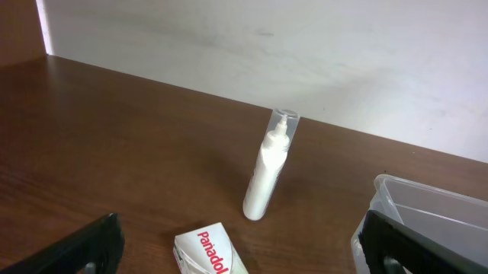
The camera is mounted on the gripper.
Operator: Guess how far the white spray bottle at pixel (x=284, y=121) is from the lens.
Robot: Its depth is about 25.6 centimetres.
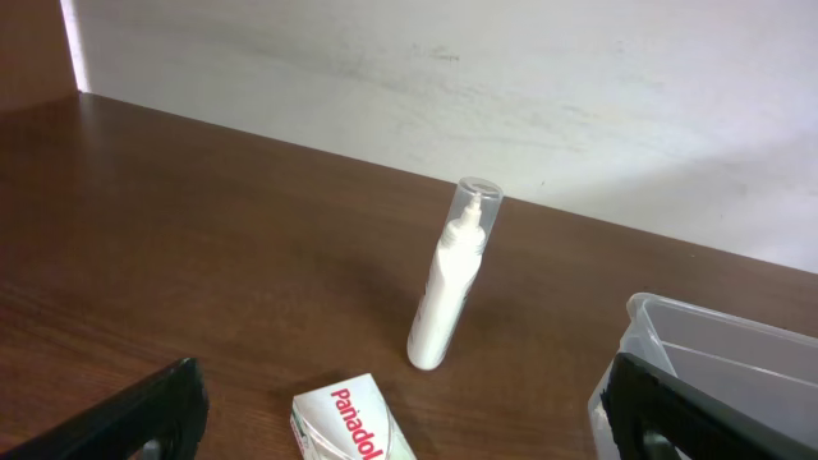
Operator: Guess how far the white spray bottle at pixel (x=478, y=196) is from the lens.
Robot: Its depth is about 25.6 centimetres.
